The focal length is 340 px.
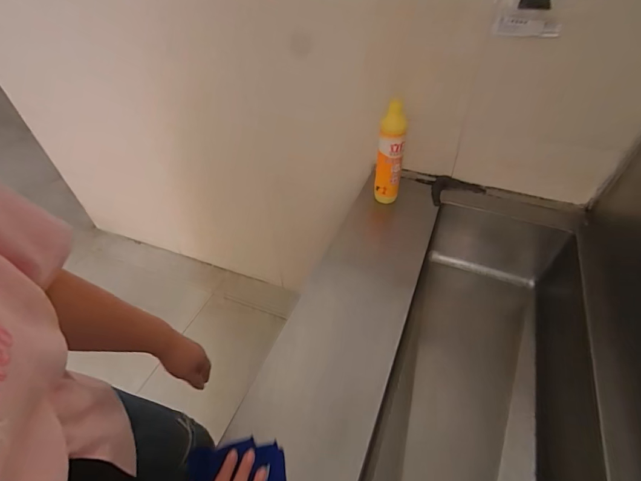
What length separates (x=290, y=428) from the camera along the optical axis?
518 mm

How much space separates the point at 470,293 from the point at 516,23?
0.668 m

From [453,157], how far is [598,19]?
0.374 metres

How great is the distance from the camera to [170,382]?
1.238m

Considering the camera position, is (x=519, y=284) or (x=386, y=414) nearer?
(x=386, y=414)

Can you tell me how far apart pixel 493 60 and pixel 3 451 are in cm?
86.2

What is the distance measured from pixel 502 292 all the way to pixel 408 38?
0.687m

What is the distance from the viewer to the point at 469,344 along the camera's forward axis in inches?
38.51

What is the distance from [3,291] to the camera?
235 mm

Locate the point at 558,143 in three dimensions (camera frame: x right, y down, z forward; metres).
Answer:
(0.520, -0.212, 0.753)

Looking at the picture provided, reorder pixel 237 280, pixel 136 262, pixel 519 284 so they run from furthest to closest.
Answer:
pixel 136 262 → pixel 237 280 → pixel 519 284

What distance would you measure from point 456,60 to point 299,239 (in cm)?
99.5

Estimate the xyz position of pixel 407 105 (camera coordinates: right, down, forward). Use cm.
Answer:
(22.1, -34.2, 87.3)

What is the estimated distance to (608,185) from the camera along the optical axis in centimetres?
73.6

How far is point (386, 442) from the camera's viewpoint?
0.671 m

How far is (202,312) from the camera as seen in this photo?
1.546m

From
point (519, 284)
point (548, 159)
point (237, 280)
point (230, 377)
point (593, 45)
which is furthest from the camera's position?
point (237, 280)

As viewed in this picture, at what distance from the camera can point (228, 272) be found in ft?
5.446

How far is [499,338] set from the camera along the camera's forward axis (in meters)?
0.932

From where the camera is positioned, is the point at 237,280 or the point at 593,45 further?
the point at 237,280

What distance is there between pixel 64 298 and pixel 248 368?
1039 millimetres

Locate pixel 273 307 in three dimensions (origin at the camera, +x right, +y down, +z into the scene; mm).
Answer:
(-205, 295, 1507)

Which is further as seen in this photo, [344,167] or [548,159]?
[344,167]
